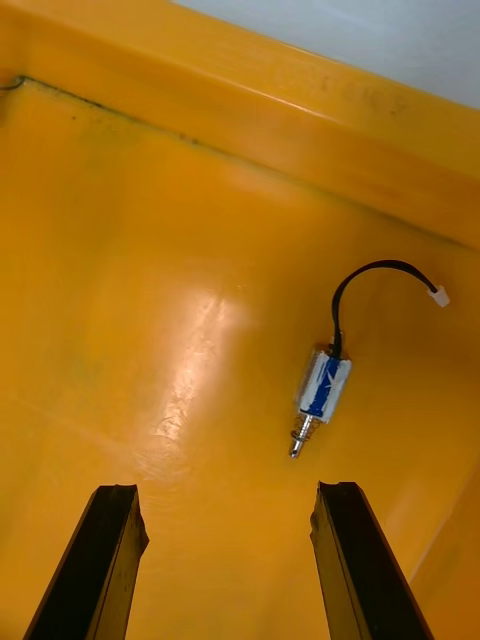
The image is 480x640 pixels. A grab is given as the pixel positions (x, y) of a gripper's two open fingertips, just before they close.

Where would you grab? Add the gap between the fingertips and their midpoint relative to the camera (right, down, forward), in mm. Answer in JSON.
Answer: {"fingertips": [[277, 379], [358, 407]], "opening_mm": 38, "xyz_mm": [39, 37, 178]}

